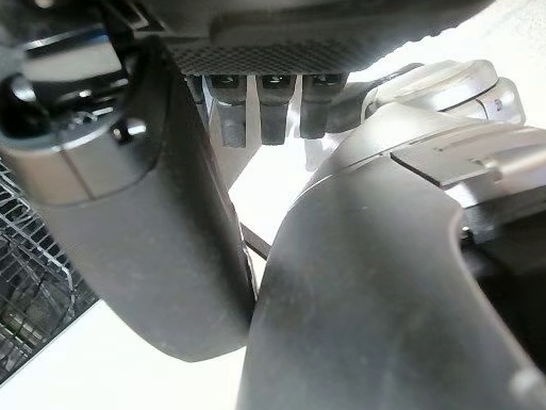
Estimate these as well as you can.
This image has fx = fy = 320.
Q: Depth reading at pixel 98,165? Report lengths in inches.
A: 2 inches
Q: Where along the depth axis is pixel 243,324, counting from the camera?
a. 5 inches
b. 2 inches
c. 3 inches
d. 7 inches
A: c.
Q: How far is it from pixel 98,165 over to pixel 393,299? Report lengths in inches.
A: 2 inches
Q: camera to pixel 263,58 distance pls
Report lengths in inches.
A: 3 inches
